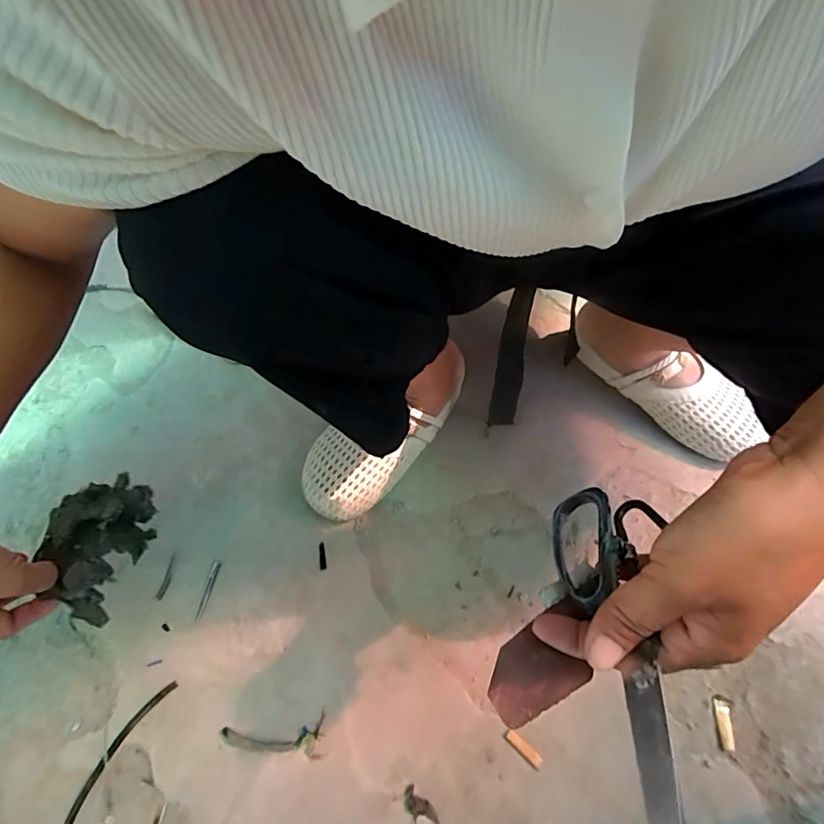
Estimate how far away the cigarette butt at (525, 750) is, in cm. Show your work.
Endpoints: (506, 731), (541, 767)
Actual size ≈ 4.3 cm
Size in the image = √((541 - 506)² + (767 - 731)²) = 50 px
Focal length ≈ 500 px
Distance = focal length × actual size / size in the image = 500 × 4.3 / 50 = 43.0 cm
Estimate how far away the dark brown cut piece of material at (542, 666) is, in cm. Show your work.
Endpoints: (488, 690), (587, 619)
Actual size ≈ 6.3 cm
Size in the image = √((587 - 488)² + (690 - 619)²) = 122 px
Distance = focal length × actual size / size in the image = 500 × 6.3 / 122 = 25.8 cm
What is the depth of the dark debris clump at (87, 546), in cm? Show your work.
Endpoints: (128, 473), (54, 600)
Actual size ≈ 12.5 cm
Size in the image = √((128 - 54)² + (600 - 473)²) = 147 px
Distance = focal length × actual size / size in the image = 500 × 12.5 / 147 = 42.5 cm
